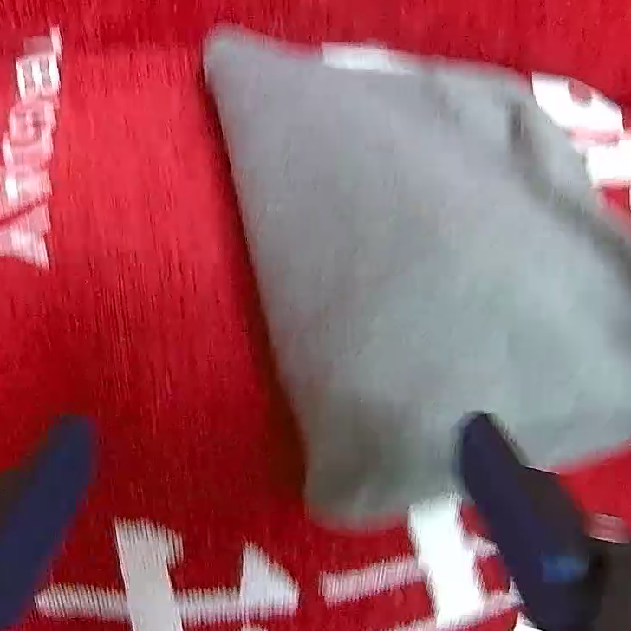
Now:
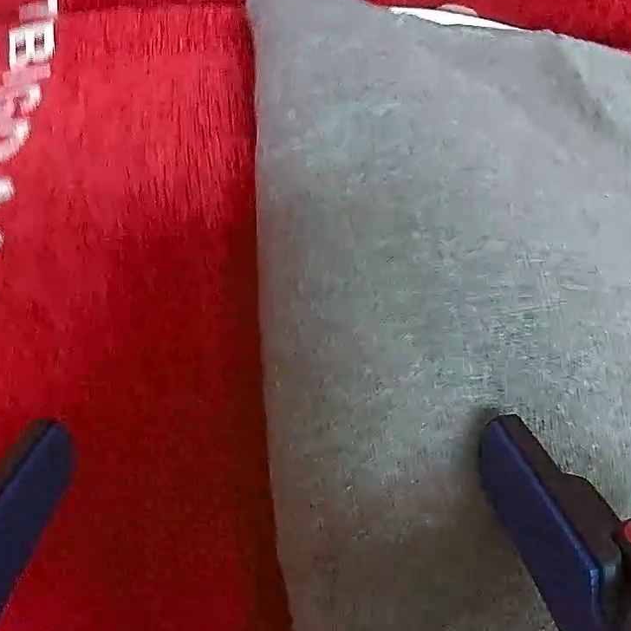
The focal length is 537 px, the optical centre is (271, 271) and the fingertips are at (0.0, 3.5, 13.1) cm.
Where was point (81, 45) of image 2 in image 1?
[84, 79]
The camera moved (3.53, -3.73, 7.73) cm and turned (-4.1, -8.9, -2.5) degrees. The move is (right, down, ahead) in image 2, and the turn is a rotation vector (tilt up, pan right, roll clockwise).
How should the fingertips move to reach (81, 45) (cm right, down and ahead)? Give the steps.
Same point in image 1: (84, 79)
Lens distortion: large, but it has little effect on this depth
Without the rotation = (84, 79) rotated by (4.1, 8.9, 2.5) degrees = (179, 37)
Parallax in x = 179 − 81 = 98 px
Pixels from centre = 179 − 271 = -92 px
Depth = (focal length × move right − pixels from centre × move ahead) ÷ parallax = (537 × 3.53 − (-92) × 7.73) ÷ 98 = (1895.61 − (-711.16)) ÷ 98 = 2606.77 ÷ 98 = 26.6 cm
Right of the camera ≈ -10.5 cm
Down from the camera ≈ -12.6 cm
From the fingertips = (right, down, depth) − fingertips = (-10.5, -12.6, 26.6) − (0.0, 3.5, 13.1) = (-10.5, -16.1, 13.5) cm
Is that point where the fingertips would close? no
